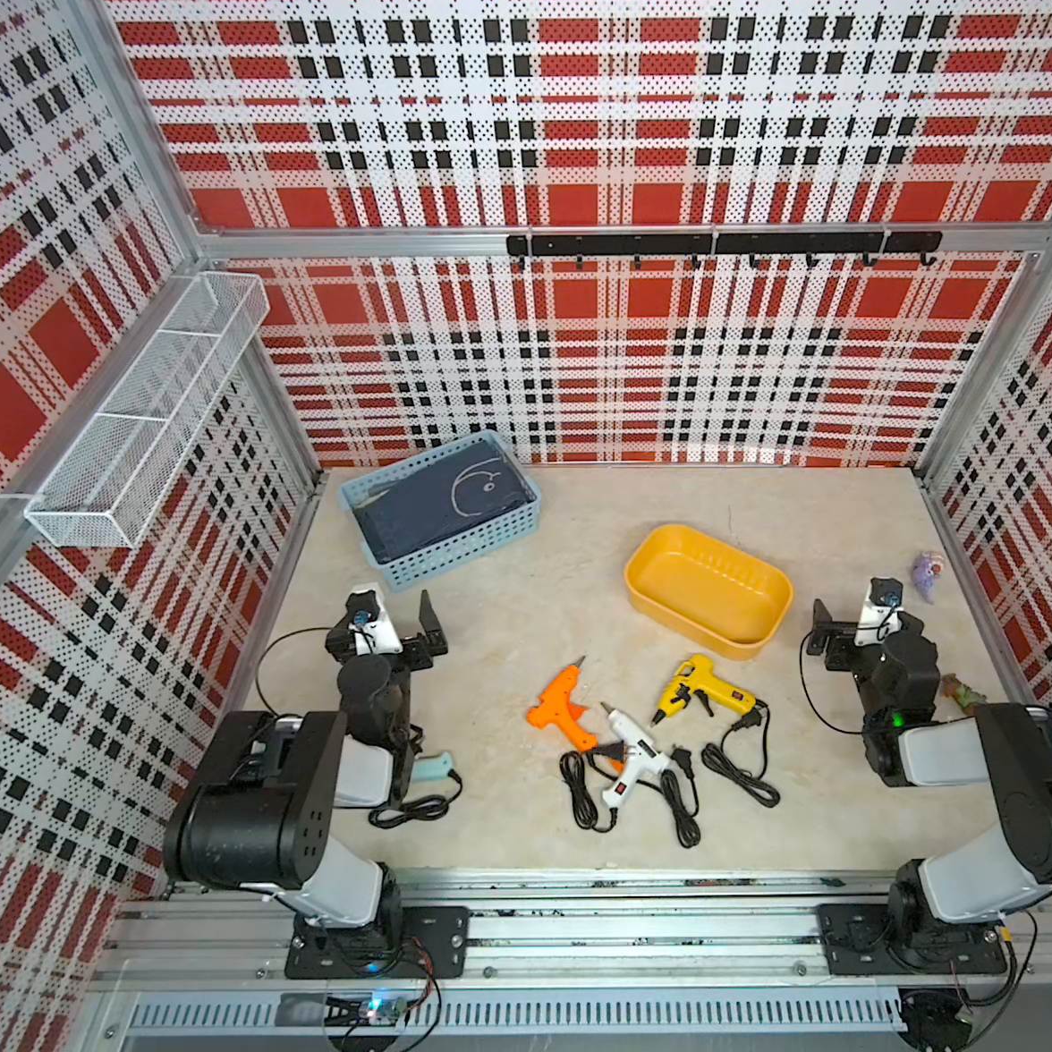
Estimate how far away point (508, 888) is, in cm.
81.9
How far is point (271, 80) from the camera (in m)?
0.776
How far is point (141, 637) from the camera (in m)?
0.824
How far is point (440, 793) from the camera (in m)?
0.859
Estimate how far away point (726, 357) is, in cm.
111.1
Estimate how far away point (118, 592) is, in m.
0.780
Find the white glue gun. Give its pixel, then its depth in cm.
(647, 755), 87.4 cm
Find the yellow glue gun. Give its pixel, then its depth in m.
(691, 679), 0.935 m
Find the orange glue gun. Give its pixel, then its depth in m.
(557, 706), 0.924 m
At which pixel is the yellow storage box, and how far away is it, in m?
(700, 587), 1.069 m
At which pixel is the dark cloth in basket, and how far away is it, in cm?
(438, 504), 111.6 cm
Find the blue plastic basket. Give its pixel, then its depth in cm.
(420, 515), 106.7 cm
